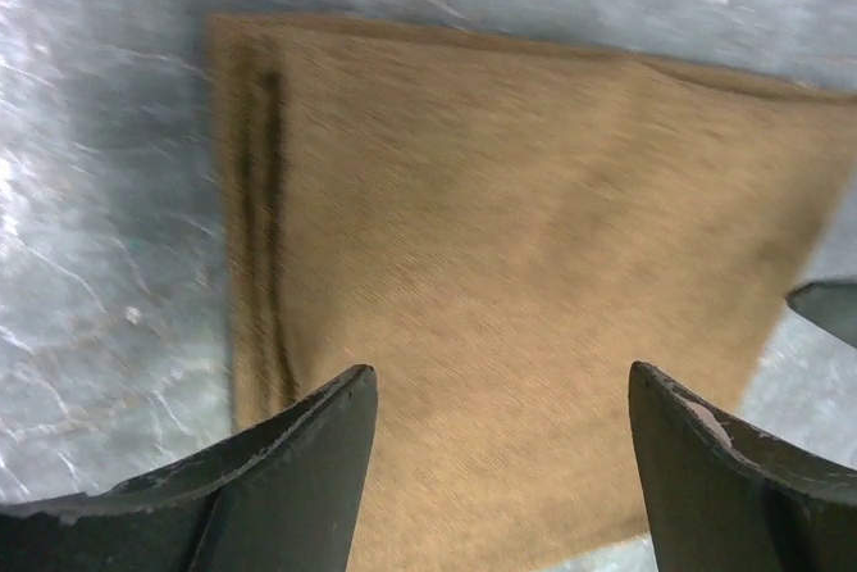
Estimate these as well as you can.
* **the cloth at 530,214 L-R distance from jaws:** Right: 1.0cm.
